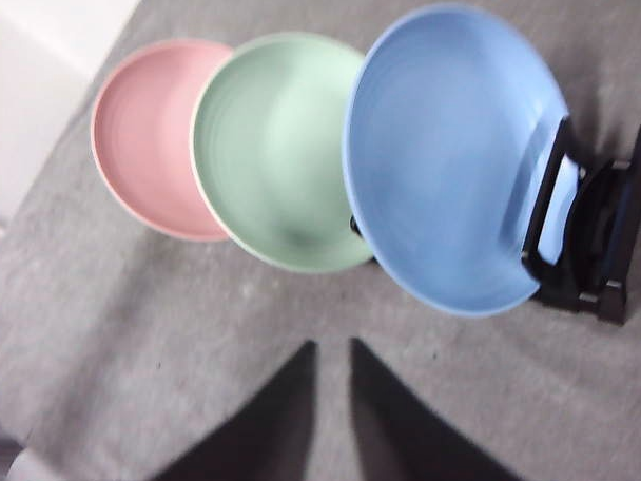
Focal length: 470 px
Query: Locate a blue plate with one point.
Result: x=449, y=158
